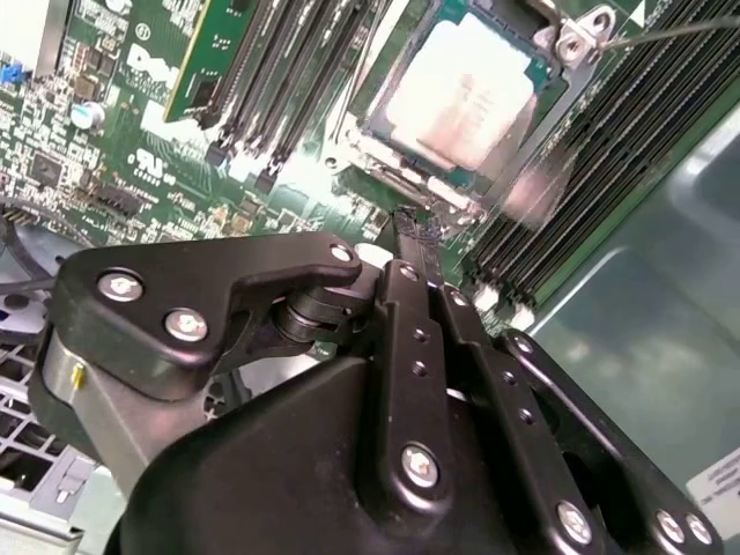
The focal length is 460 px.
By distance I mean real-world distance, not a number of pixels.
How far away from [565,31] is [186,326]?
159 mm

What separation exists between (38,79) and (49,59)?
0.013m

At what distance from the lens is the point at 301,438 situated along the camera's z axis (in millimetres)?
66

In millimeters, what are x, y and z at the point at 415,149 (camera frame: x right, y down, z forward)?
(18, -48, 177)

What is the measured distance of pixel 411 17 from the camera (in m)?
0.158

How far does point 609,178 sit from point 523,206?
3.5cm

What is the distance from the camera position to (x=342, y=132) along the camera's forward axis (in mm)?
178

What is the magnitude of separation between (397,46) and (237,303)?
0.391 feet

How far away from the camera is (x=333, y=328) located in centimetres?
11.4

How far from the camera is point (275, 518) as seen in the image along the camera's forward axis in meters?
0.054

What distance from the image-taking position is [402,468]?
61 millimetres

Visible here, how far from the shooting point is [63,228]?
0.206 metres

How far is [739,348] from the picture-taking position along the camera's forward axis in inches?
5.15

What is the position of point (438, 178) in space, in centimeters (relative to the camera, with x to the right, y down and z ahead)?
(2.8, -3.9, 18.3)

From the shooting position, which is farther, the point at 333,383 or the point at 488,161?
the point at 488,161

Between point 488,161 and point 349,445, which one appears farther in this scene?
point 488,161

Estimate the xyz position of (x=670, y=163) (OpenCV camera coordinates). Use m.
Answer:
(0.121, -0.045, 0.182)

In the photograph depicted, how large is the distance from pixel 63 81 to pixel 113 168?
0.036 metres

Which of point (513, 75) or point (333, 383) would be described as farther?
point (513, 75)

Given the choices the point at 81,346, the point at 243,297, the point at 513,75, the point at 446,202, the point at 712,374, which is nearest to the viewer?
the point at 81,346

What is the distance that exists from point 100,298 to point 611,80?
18.0 cm

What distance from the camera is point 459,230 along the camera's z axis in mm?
200

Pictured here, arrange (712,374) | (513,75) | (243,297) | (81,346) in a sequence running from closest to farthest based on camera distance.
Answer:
(81,346)
(243,297)
(712,374)
(513,75)
